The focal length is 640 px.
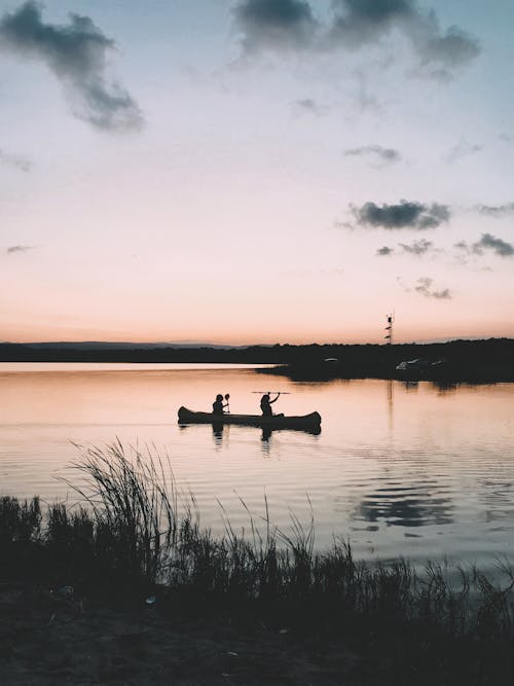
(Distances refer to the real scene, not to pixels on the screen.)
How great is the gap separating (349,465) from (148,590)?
20.6 m

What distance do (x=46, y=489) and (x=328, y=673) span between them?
55.7ft

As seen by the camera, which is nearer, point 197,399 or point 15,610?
point 15,610

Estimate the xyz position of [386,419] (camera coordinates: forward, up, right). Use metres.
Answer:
(50.81, -6.08, 10.31)

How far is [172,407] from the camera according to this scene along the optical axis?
6325 cm

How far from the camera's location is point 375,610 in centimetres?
898

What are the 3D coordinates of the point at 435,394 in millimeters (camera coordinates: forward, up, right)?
(79500, -6424, 22291)

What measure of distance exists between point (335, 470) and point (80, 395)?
5476cm

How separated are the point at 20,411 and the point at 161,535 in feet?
146

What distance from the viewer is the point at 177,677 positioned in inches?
276

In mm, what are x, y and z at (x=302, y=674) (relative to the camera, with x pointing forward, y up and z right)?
(7223, -3759, 519)

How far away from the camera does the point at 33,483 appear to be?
23.3m

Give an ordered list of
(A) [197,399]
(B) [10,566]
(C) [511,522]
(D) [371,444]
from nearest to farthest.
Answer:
1. (B) [10,566]
2. (C) [511,522]
3. (D) [371,444]
4. (A) [197,399]

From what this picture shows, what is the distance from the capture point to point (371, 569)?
1299cm

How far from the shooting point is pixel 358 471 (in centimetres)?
2784

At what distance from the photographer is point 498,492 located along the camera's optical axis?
22.5 m

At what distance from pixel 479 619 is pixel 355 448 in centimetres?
2718

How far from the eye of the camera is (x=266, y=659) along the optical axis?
759cm

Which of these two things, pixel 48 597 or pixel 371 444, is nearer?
pixel 48 597

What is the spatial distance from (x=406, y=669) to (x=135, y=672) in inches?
121

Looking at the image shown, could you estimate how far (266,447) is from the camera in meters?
35.0

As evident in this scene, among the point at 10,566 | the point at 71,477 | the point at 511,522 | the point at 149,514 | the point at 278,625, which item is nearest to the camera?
the point at 278,625

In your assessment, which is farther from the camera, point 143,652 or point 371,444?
point 371,444
